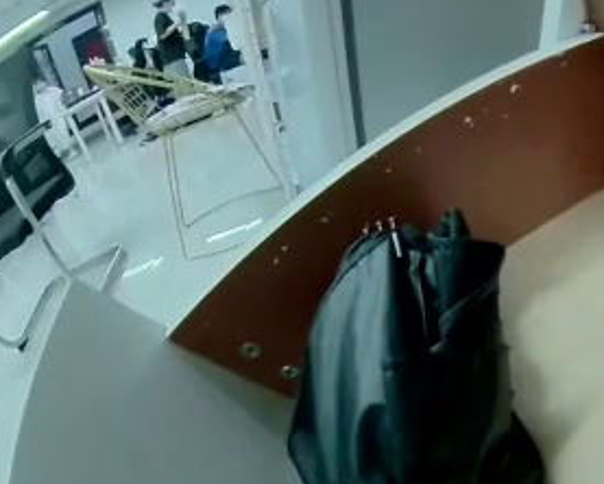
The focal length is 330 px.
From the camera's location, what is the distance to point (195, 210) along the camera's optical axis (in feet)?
5.524

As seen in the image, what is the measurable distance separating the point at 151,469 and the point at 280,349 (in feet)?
0.309

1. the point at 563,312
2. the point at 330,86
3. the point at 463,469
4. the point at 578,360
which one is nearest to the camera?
the point at 463,469

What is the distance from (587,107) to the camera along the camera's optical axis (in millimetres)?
137

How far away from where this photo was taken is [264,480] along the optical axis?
5.63 inches

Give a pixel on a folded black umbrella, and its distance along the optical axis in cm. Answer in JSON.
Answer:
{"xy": [406, 371], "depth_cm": 8.7}

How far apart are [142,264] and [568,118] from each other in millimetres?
1503

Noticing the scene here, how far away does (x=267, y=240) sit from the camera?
16.3 cm

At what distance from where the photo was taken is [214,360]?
190 millimetres

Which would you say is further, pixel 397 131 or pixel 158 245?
pixel 158 245

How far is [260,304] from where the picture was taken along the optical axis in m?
0.177

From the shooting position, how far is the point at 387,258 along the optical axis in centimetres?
10.8

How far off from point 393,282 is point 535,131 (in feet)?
0.387

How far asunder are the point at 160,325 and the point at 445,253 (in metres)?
0.156

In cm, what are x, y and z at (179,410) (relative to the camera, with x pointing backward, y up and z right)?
(-15.0, -7.3, -6.3)

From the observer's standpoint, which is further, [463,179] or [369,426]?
[463,179]

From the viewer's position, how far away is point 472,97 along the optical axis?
0.450 ft

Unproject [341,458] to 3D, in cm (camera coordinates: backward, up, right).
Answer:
(-9.0, -6.7, 0.8)
